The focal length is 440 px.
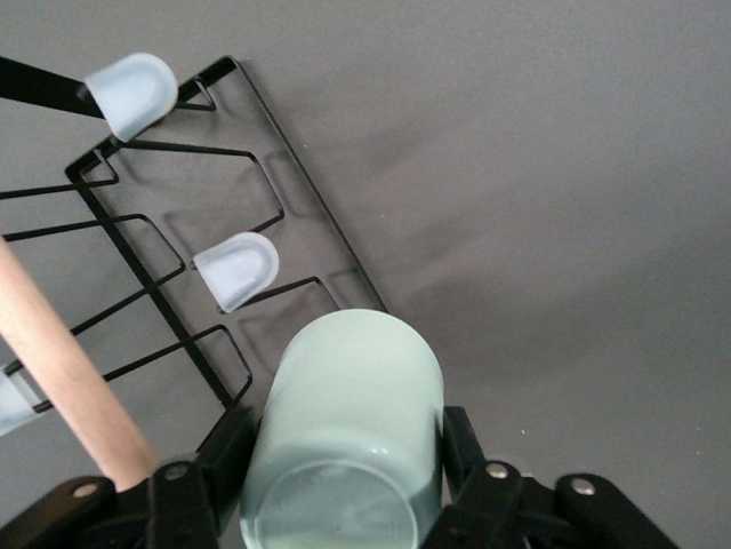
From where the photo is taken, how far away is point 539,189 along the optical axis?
28.4cm

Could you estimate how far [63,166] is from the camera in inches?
11.29

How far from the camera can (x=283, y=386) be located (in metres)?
0.15

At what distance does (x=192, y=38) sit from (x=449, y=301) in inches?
9.19

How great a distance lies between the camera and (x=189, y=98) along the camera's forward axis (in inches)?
10.84

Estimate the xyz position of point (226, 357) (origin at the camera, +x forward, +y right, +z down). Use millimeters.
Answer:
(309, -99, 57)

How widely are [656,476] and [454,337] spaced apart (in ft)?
0.61

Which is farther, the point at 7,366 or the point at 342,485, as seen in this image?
the point at 7,366

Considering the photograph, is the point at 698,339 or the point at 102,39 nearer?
the point at 102,39

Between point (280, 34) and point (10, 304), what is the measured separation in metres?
0.22

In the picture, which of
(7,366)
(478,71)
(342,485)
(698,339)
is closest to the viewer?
(342,485)

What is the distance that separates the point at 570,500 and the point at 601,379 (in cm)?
24.2

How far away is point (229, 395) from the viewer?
1.024 ft

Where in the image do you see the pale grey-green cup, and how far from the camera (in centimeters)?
(348, 435), 12.2 centimeters

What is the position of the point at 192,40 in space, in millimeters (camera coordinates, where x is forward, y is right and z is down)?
(271, -109, -146)

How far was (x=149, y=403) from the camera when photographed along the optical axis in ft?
1.04

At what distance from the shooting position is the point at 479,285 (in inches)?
11.72

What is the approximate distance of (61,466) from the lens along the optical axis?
1.084 ft
